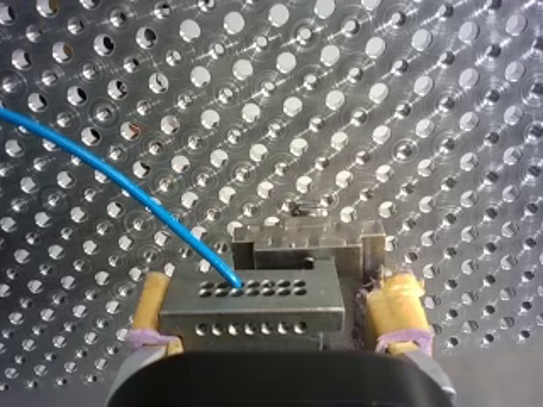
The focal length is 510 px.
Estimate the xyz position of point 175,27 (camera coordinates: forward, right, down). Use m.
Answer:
(0.247, -0.046, -0.084)

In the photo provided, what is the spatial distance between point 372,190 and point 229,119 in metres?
0.09

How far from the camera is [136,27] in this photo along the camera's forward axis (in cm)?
24.8

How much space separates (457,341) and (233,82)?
0.21m

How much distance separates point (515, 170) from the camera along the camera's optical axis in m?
0.27

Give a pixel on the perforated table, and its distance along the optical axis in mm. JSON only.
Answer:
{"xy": [455, 111], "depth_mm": 261}

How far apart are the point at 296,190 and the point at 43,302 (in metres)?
0.17

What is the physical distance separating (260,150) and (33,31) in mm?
123

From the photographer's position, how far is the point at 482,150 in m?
0.27

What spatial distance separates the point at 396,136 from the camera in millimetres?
267

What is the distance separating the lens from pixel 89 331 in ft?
1.07

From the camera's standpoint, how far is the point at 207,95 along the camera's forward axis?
10.25 inches

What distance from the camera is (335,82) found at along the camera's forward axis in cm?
25.6

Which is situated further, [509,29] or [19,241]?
[19,241]

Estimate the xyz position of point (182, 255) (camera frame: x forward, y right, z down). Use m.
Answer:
(0.302, -0.053, 0.031)

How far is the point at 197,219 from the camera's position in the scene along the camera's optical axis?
0.955 ft
